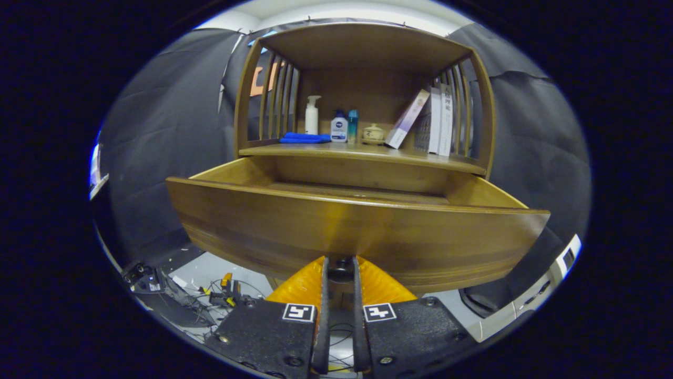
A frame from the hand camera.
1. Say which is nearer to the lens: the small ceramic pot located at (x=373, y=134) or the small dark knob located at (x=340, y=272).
the small dark knob
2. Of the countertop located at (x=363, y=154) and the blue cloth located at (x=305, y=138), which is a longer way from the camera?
the blue cloth
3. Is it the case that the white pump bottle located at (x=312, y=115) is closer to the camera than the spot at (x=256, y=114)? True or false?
true
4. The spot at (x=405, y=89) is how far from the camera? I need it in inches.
approximately 19 in
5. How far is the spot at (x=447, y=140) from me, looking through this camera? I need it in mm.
approximately 407 mm
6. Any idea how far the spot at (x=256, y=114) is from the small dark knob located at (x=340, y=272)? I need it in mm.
approximately 1109 mm
